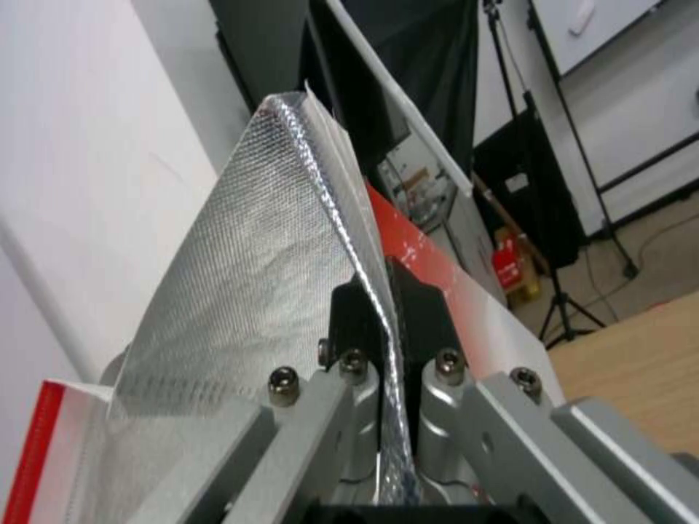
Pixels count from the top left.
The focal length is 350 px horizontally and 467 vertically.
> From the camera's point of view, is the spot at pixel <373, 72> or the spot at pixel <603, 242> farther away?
spot at pixel <603, 242>
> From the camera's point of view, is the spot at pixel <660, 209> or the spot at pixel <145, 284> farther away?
spot at pixel <660, 209>
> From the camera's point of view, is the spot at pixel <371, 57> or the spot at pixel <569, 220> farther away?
spot at pixel <569, 220>
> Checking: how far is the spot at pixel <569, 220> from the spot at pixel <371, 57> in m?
1.92
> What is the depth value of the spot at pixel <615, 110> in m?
2.19
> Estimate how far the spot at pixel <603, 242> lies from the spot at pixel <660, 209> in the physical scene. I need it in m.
0.35
